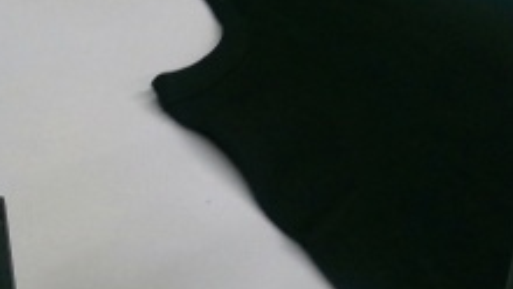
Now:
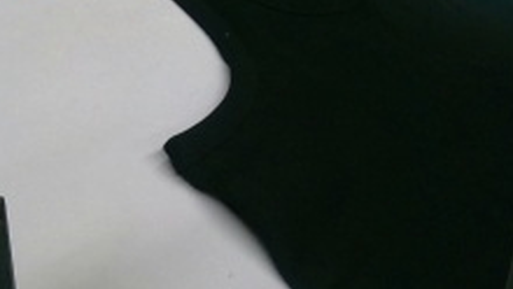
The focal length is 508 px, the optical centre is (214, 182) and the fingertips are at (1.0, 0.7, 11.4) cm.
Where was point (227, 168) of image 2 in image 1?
[213, 110]
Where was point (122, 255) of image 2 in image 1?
[103, 173]
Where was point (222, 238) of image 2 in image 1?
[203, 167]
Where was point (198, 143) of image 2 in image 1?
[186, 84]
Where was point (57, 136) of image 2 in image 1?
[49, 69]
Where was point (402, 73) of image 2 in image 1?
[389, 43]
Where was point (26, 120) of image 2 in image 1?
[21, 54]
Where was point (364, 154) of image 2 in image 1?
[349, 109]
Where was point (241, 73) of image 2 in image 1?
[233, 30]
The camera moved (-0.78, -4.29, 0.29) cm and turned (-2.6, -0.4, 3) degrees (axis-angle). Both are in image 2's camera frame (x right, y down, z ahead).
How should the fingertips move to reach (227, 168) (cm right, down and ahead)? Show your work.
Match in image 1: (213, 110)
Lens distortion: small
Corrected for the turn = (213, 110) rotated by (2.6, 0.4, -3) degrees = (212, 86)
Disparity in y = 86 − 168 = -82 px
Pixels from centre = 86 − 182 = -96 px
Depth = (focal length × move down − pixels from centre × move ahead) ÷ disparity = (508 × (-4.29) − (-96) × 0.29) ÷ (-82) = (-2179.32 − (-27.84)) ÷ (-82) = -2151.48 ÷ (-82) = 26.2 cm
Right of the camera = (x − centre x) × depth ÷ focal length = (227 − 214) × 26.2 ÷ 508 = 0.7 cm
Down from the camera = (y − centre y) × depth ÷ focal length = (168 − 182) × 26.2 ÷ 508 = -0.7 cm
From the fingertips = (right, down, depth) − fingertips = (0.7, -0.7, 26.2) − (1.0, 0.7, 11.4) = (-0.3, -1.4, 14.8) cm
Would closing now pinch that exact spot? no
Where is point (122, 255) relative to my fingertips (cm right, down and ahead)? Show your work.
Match in image 1: (103, 173)
Lens distortion: small
Corrected for the turn = (103, 173) rotated by (2.6, 0.4, -3) degrees = (106, 156)
Disparity in y = 156 − 255 = -99 px
Pixels from centre = 156 − 182 = -26 px
Depth = (focal length × move down − pixels from centre × move ahead) ÷ disparity = (508 × (-4.29) − (-26) × 0.29) ÷ (-99) = (-2179.32 − (-7.54)) ÷ (-99) = -2171.78 ÷ (-99) = 21.9 cm
Right of the camera = (x − centre x) × depth ÷ focal length = (122 − 214) × 21.9 ÷ 508 = -4.0 cm
Down from the camera = (y − centre y) × depth ÷ focal length = (255 − 182) × 21.9 ÷ 508 = 3.1 cm
From the fingertips = (right, down, depth) − fingertips = (-4.0, 3.1, 21.9) − (1.0, 0.7, 11.4) = (-5.0, 2.4, 10.5) cm
Would closing now pinch that exact spot? no
